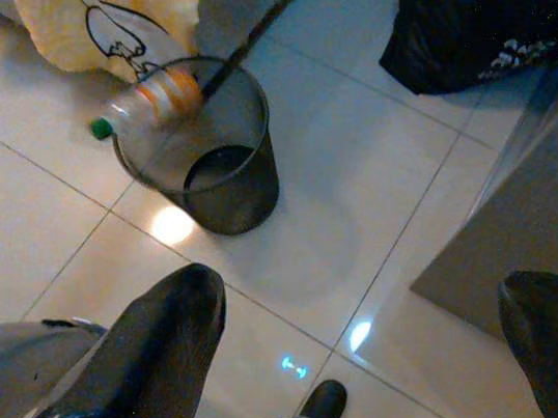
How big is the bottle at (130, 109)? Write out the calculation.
Actual span ≈ 17.8 cm
Endpoints: (90, 125), (197, 84)
Span in pixels = √((197 - 90)² + (125 - 84)²) = 115 px
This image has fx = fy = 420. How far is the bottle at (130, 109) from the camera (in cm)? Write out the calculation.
Depth = focal length × actual span / span in pixels = 420 × 17.8 / 115 = 65.0 cm
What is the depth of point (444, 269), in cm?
57.6
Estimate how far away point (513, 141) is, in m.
0.861
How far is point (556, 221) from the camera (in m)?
0.353
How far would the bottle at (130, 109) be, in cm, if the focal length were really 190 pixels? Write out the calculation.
Depth = focal length × actual span / span in pixels = 190 × 17.8 / 115 = 29.4 cm
